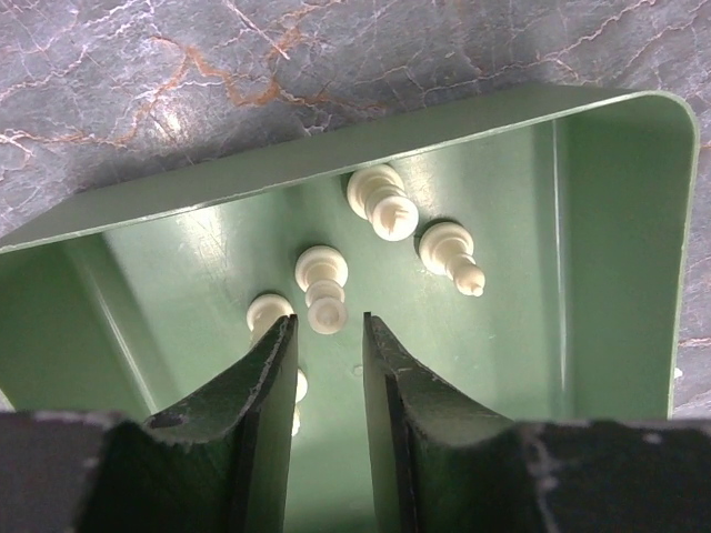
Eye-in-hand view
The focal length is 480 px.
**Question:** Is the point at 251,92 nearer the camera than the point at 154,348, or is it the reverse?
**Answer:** the point at 251,92

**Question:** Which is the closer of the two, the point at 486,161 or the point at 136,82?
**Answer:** the point at 136,82

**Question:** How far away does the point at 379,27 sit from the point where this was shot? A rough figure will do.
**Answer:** ~6 inches

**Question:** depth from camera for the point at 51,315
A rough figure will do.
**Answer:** ~6 inches

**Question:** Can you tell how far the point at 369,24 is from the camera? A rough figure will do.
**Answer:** ~6 inches

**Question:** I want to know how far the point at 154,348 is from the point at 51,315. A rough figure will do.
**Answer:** ~2 inches

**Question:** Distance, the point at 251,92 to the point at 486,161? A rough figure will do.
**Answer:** ~3 inches

